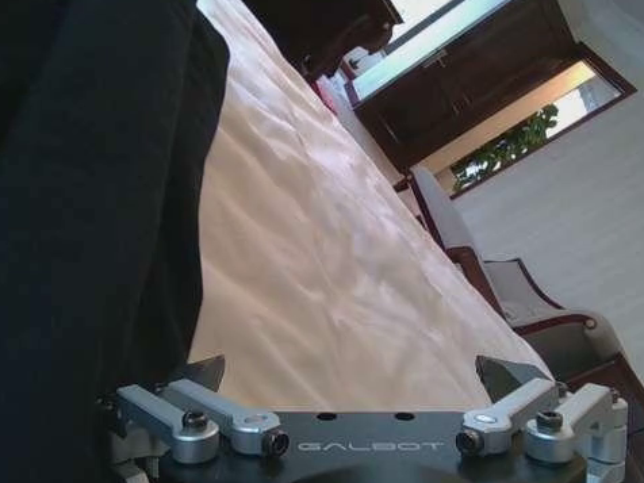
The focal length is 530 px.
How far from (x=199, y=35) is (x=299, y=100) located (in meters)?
0.318

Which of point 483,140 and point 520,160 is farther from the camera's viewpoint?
point 483,140

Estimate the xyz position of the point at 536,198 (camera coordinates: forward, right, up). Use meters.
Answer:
(4.227, 1.723, 0.347)

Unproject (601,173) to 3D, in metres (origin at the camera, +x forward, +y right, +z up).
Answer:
(4.002, 2.134, 0.517)

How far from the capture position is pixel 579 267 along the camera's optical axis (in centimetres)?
369.5

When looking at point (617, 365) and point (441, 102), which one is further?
point (441, 102)

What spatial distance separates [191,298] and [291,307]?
0.395 ft

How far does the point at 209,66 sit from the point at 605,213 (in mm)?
4041

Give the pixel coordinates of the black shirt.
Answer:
(34, 186)

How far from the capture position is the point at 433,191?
3981 millimetres

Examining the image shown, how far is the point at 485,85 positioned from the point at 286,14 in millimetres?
2410

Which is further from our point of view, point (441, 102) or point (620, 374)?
point (441, 102)

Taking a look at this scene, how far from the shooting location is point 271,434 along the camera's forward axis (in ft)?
0.406

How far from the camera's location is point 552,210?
160.26 inches

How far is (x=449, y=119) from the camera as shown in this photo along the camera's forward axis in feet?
16.898

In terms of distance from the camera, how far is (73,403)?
15.8 cm

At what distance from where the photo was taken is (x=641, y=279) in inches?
133.99

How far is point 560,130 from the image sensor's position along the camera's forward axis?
444.2cm
